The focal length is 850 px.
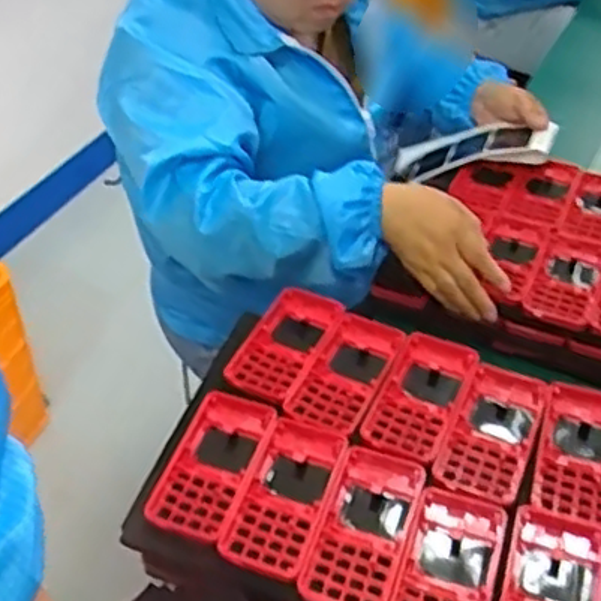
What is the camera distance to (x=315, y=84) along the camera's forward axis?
1.00 m

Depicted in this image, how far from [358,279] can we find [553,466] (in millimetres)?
285

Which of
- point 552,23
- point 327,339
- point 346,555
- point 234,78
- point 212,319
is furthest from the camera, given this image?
point 552,23

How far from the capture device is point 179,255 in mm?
930

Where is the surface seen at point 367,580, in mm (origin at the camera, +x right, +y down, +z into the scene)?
(47, 196, 613)

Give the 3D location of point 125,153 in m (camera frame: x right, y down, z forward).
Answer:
(-0.199, -0.167, 0.949)

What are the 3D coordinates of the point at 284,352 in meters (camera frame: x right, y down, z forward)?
(-0.015, 0.046, 0.761)

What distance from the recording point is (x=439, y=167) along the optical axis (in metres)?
1.04

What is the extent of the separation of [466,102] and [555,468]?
0.58 m

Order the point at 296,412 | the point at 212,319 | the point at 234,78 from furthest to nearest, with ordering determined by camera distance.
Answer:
the point at 212,319
the point at 234,78
the point at 296,412

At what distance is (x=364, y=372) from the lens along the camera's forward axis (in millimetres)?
774

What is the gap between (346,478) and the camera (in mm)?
669

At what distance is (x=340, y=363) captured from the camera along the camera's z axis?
0.78 m

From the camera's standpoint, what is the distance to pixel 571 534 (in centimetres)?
63.1

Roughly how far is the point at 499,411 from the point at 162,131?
43.9cm

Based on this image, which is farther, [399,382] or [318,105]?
[318,105]

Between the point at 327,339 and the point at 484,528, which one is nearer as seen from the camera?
the point at 484,528

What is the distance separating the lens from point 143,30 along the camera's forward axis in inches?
35.36

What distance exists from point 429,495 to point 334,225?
11.28 inches

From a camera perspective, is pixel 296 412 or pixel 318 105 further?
pixel 318 105

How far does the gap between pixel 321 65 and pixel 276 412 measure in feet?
1.53

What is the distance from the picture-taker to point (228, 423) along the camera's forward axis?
0.71 meters

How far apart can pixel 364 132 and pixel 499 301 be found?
12.33 inches
